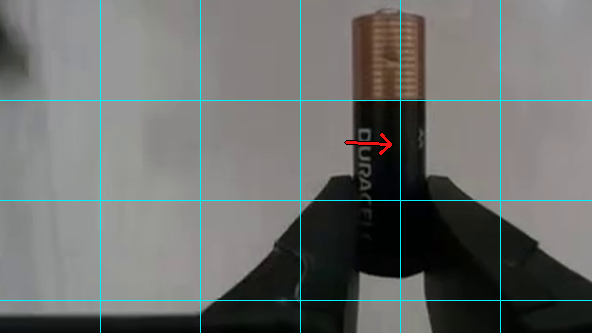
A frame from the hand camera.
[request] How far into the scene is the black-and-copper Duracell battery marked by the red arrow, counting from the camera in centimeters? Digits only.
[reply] 9.2
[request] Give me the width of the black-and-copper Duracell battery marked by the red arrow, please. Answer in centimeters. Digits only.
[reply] 1.2
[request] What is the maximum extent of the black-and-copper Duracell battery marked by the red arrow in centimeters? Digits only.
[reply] 4.5
